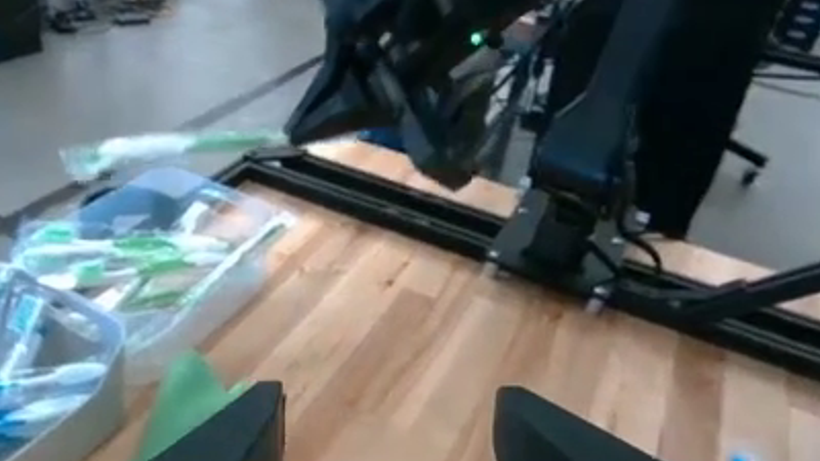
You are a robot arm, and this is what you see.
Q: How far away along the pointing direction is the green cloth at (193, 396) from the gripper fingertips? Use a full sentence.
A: Looking down the gripper's axis, the fingertips are behind the green cloth at (193, 396) by 33.7 cm.
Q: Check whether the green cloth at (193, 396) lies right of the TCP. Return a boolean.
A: false
